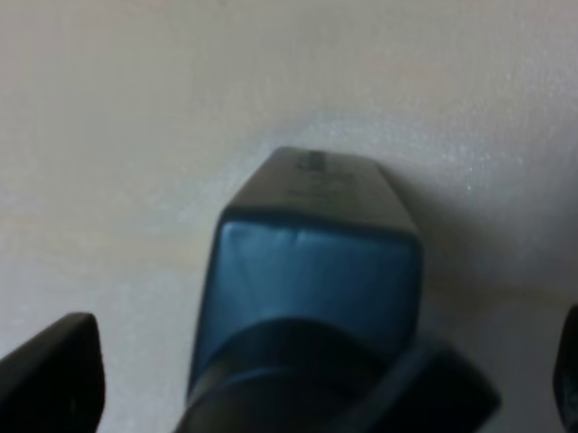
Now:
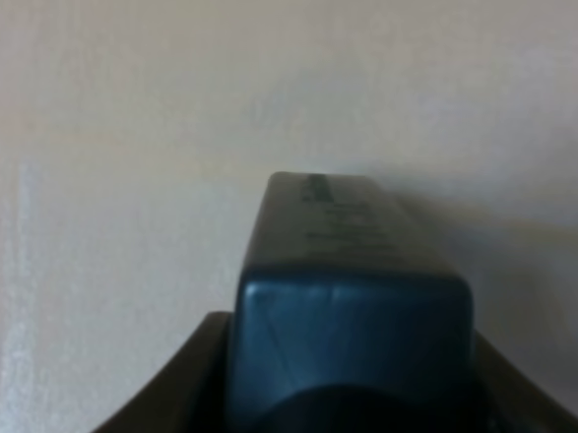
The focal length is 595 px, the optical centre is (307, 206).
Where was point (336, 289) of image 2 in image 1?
moved
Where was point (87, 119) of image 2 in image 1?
[9, 196]
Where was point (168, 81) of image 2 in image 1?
[111, 141]
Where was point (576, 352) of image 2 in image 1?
out of view
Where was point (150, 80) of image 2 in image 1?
[87, 141]
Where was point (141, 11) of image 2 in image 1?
[69, 53]
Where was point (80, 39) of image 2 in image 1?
out of view
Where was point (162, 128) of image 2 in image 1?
[108, 202]
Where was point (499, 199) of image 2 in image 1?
[556, 269]
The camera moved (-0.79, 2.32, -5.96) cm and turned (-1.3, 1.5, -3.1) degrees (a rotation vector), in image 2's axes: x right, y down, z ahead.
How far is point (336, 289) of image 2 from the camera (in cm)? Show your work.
In image 1: it moved, so can't triangulate
Estimated depth ≈ 7.8 cm
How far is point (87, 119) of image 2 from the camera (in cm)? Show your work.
In image 1: (9, 196)
Lens distortion: small
Without the rotation = (9, 196) rotated by (1.3, -1.5, 3.1) degrees = (-10, 165)
Parallax in x = -10 - 87 = -97 px
Pixels from centre = -10 - 307 = -317 px
Depth = (focal length · move right - pixels from centre · move ahead) / parallax = (595 · (-0.79) - (-317) · (-5.96)) / (-97) = (-470.05 - 1889.32) / (-97) = -2359.37 / (-97) = 24.3 cm
